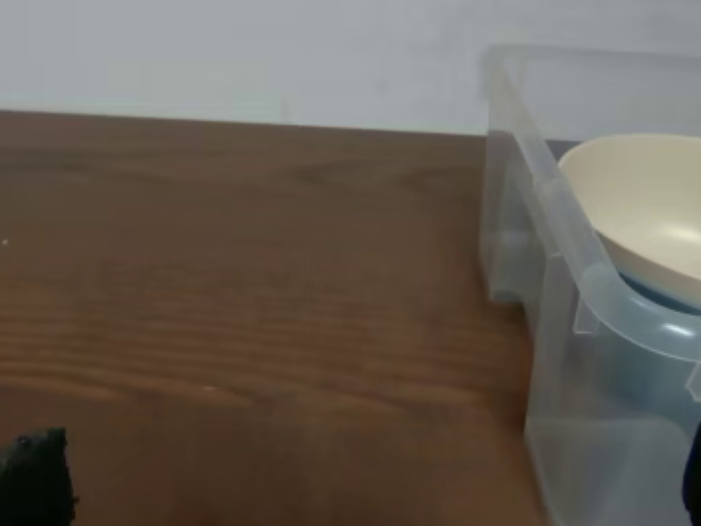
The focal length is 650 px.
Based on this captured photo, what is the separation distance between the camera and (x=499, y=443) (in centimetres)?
30.8

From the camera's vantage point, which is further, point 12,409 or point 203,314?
point 203,314

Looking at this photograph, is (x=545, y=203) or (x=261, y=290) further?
(x=261, y=290)

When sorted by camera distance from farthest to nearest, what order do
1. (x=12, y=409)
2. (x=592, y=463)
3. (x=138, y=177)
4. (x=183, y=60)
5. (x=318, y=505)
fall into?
(x=183, y=60)
(x=138, y=177)
(x=12, y=409)
(x=318, y=505)
(x=592, y=463)

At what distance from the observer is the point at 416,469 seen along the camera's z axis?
0.964 feet

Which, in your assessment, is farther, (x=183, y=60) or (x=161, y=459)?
(x=183, y=60)

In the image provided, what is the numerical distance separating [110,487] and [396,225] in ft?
0.849

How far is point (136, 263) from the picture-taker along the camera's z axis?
411mm

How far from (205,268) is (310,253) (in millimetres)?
69

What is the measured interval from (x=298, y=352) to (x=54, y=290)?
0.154 metres

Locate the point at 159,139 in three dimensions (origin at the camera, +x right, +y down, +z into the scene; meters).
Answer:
(-0.166, -0.108, 0.561)

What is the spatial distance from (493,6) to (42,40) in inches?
15.43

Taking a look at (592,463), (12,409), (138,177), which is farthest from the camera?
(138,177)

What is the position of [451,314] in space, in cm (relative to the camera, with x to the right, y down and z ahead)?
(6.0, 3.0, 38.6)

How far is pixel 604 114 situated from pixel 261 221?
241mm

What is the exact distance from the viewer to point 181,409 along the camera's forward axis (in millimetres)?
316

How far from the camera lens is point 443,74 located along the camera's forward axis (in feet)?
1.870

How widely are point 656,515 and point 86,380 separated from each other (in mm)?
264

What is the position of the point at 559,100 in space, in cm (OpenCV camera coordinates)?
(12.9, -10.1, 39.0)

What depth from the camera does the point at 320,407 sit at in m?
0.321

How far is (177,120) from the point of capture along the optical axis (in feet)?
1.959

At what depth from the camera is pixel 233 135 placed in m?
0.574

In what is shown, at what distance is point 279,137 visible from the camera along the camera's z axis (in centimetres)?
57.5
